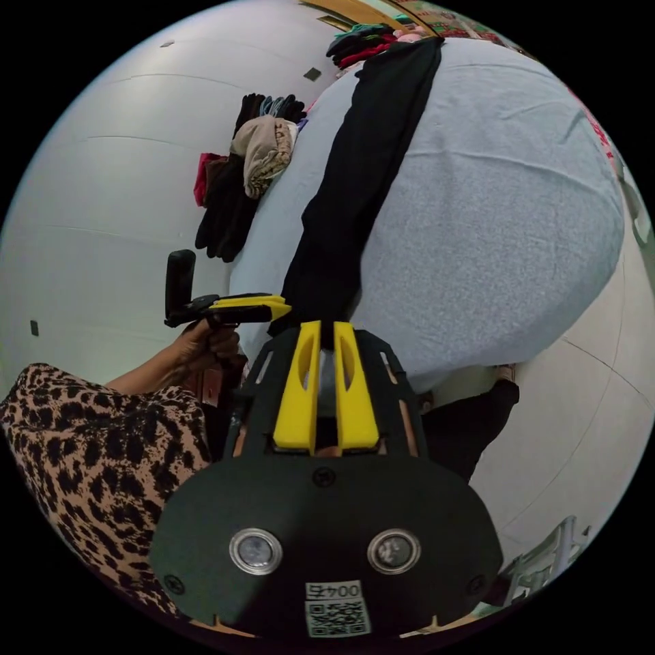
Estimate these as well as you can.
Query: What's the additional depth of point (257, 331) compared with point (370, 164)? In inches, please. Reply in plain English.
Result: Estimated 11.7 in.
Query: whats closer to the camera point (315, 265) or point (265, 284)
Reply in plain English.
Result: It's point (315, 265).
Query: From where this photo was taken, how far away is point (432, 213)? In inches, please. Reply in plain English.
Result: 6.9 in from the camera.
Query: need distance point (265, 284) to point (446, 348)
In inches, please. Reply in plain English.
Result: Roughly 19.3 in.
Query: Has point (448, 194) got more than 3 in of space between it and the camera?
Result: Yes
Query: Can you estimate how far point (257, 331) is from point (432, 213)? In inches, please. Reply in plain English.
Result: I get 19.6 in.
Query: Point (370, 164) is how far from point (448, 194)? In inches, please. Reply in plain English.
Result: That's roughly 5.9 in.
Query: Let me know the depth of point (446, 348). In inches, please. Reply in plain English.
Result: About 6.6 in from the camera.
